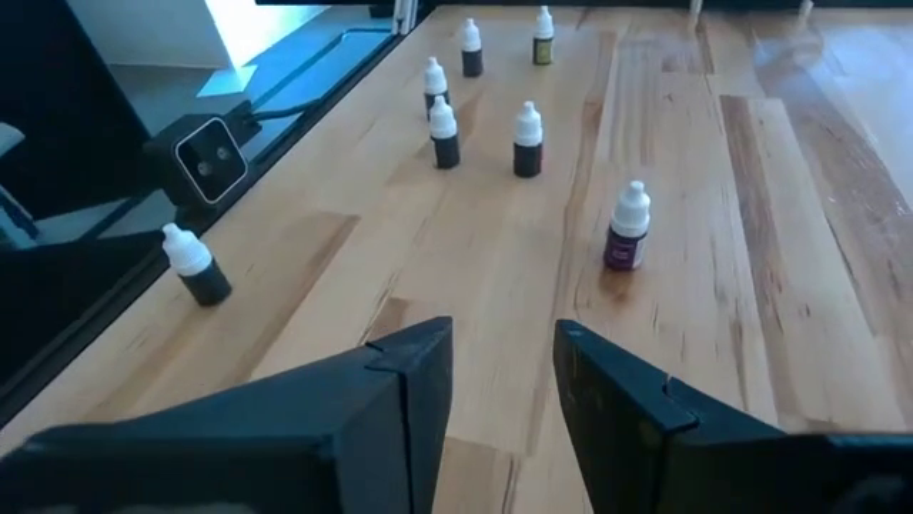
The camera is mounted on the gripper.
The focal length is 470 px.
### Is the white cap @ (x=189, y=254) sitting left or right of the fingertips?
Left!

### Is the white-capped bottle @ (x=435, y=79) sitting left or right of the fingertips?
Left!

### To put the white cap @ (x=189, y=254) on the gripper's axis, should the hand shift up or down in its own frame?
Shift down.

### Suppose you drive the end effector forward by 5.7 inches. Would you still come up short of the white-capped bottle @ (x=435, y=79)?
yes

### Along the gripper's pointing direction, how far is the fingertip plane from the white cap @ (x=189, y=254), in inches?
4.5 inches ahead.

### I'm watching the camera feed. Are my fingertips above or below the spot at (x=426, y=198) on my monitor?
In the frame, the fingertips are below the spot at (x=426, y=198).

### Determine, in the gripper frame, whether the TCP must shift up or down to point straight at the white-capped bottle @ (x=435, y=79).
It's up in the gripper's frame.

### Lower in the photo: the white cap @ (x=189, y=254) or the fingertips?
The fingertips are lower in the photo.

